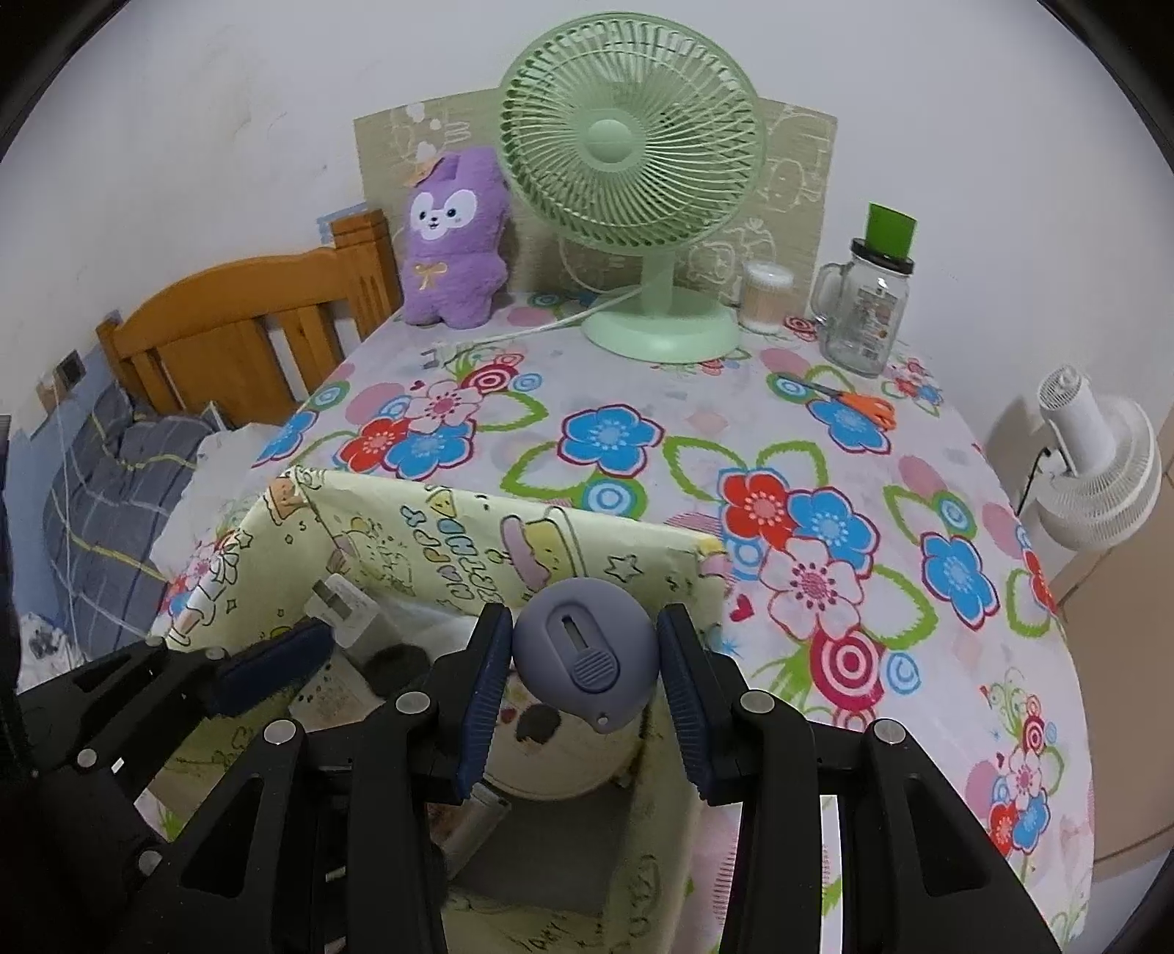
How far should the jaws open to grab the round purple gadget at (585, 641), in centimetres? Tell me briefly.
The estimated width of the round purple gadget at (585, 641) is 4.1cm.
